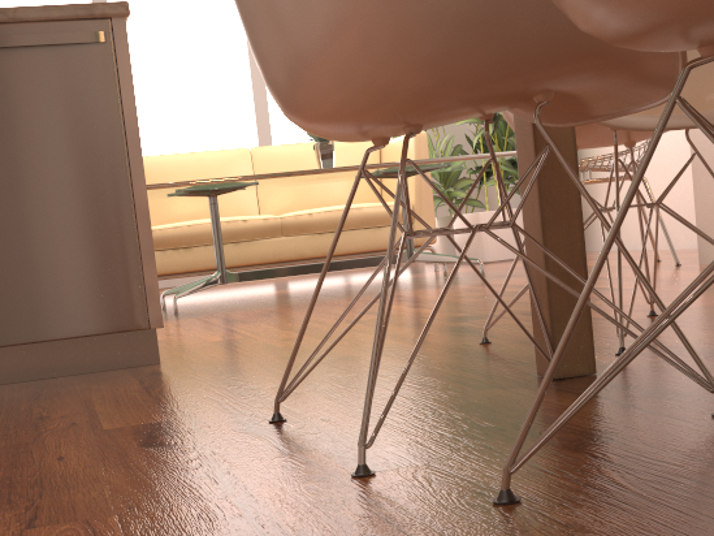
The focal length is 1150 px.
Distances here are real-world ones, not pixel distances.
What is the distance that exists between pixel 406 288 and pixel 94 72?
2.54 meters

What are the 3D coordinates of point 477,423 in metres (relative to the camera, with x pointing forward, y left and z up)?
(1.59, -0.17, -0.22)

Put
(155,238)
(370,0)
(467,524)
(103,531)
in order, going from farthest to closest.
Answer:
(155,238)
(370,0)
(103,531)
(467,524)

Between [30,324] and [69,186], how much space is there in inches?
13.8

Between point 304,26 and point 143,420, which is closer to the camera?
point 304,26

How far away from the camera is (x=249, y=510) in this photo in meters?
1.21

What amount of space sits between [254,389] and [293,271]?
3238mm

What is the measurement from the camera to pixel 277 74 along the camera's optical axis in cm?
151

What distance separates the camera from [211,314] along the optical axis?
477 centimetres

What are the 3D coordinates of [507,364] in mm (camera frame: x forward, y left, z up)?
(2170, -286, -184)

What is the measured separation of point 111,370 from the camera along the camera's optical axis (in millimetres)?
2872

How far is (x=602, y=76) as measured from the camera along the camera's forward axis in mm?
1504

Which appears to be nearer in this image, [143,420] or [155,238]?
[143,420]

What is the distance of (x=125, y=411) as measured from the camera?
2084 mm

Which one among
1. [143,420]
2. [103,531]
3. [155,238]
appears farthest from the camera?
[155,238]

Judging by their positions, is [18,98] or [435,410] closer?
[435,410]

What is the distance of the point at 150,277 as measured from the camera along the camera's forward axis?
2884 millimetres

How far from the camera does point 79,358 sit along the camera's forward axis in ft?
9.36

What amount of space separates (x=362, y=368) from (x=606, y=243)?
4.36ft

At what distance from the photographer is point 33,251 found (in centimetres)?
280

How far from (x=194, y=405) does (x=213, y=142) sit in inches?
241

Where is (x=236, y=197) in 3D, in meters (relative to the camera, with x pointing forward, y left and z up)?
(6.82, 0.71, 0.41)

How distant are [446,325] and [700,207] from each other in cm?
187
